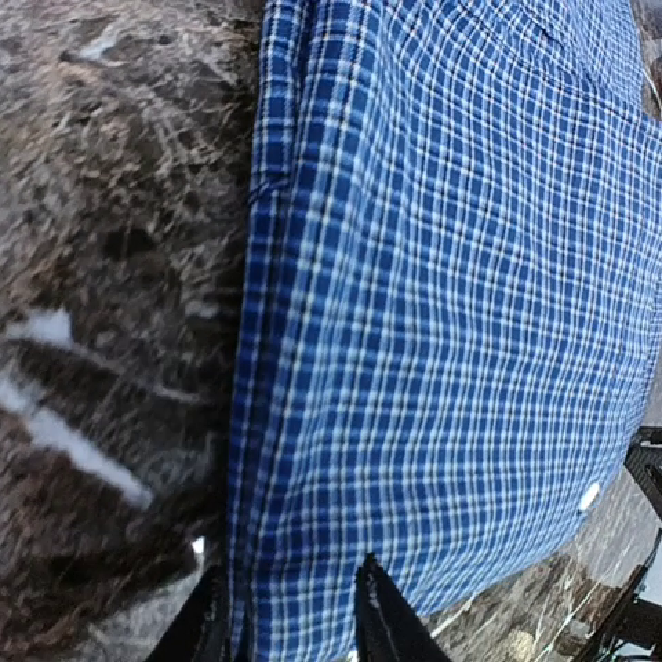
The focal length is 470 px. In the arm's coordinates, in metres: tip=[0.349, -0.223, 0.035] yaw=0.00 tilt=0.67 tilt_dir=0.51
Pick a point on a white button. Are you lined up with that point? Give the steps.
White button: pixel (590, 495)
Where the gripper would land, going straight down: (285, 576)
Gap right in the image: about 0.140 m
Gap up in the image: about -0.023 m (measured parallel to the ground, though from here the point appears above the landing spot)
Image right, in the arm's axes = (cos(yaw), sin(yaw)) = (cos(0.00), sin(0.00)) = (1.000, 0.000)
Image up, in the arm's axes = (-sin(yaw), cos(yaw)) = (0.000, 1.000)
Move = gap right * image right + gap up * image up = 0.140 * (1.000, 0.000) + (-0.023) * (0.000, 1.000) = (0.140, -0.023) m
New position = tip + move = (0.349, -0.223) + (0.140, -0.023) = (0.489, -0.246) m
Length of the move = sqrt(0.140^2 + (-0.023)^2) = 0.142 m
Lined up (within 0.02 m)? 0.142 >= 0.02, so no
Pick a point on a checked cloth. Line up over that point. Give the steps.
Checked cloth: pixel (465, 199)
Where the gripper would land, going straight down: (285, 576)
Gap right in the image: about 0.057 m
Gap up in the image: about 0.085 m
Image right, in the arm's axes = (cos(yaw), sin(yaw)) = (cos(0.00), sin(0.00)) = (1.000, 0.000)
Image up, in the arm's axes = (-sin(yaw), cos(yaw)) = (0.000, 1.000)
Move = gap right * image right + gap up * image up = 0.057 * (1.000, 0.000) + 0.085 * (0.000, 1.000) = (0.057, 0.085) m
New position = tip + move = (0.349, -0.223) + (0.057, 0.085) = (0.406, -0.138) m
Length of the move = sqrt(0.057^2 + 0.085^2) = 0.102 m
Lined up to begin with (within 0.02 m)? 0.102 >= 0.02, so no
